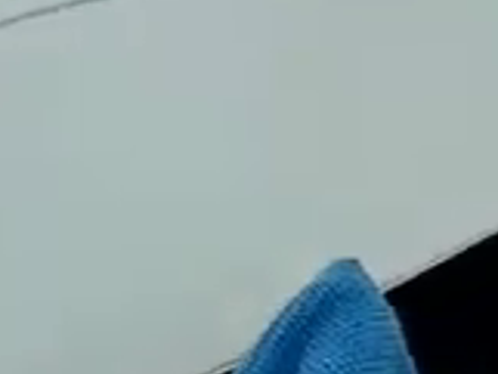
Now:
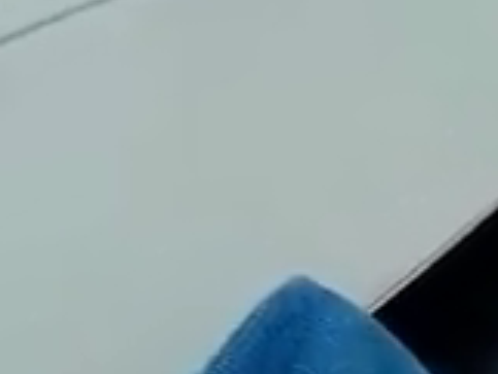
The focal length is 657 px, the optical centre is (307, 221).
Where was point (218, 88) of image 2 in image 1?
[385, 47]
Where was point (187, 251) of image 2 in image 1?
[366, 162]
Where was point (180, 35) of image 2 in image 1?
[351, 0]
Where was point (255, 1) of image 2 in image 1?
out of view
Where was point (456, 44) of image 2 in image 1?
out of view
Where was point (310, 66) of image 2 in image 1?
[460, 45]
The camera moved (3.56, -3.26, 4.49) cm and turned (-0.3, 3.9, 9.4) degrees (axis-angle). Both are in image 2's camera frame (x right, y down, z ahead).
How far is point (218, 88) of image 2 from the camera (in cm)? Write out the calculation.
Same point in image 1: (385, 47)
Lens distortion: too large to triangulate
Depth: about 24.2 cm
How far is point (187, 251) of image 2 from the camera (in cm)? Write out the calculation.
Same point in image 1: (366, 162)
Lens distortion: small
With the camera's turn undone = (366, 162) rotated by (0.3, -3.9, -9.4) degrees = (311, 154)
Disparity in x = 311 - 187 = 124 px
Pixels from centre = 311 - 307 = 4 px
Depth = (focal length * move right - pixels from centre * move ahead) / disparity = (657 * 3.56 - 4 * 4.49) / 124 = (2338.92 - 17.96) / 124 = 2320.96 / 124 = 18.7 cm
